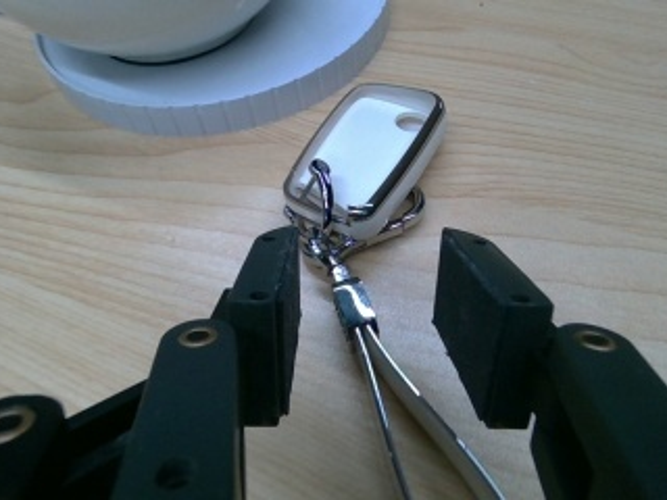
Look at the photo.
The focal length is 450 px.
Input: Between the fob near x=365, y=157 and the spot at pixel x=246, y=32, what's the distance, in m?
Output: 0.093 meters
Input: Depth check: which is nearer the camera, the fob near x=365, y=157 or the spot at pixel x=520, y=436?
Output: the spot at pixel x=520, y=436
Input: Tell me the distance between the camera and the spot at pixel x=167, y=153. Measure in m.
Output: 0.180 meters
